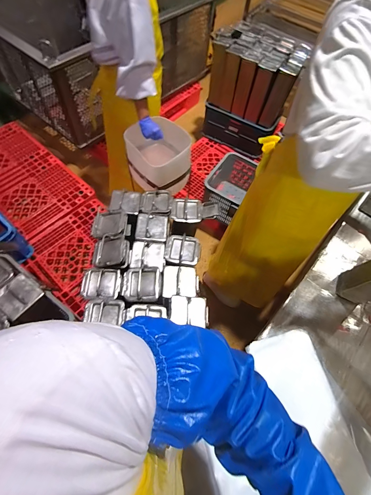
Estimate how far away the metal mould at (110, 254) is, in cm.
84.6
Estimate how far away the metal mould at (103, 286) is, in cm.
82.0
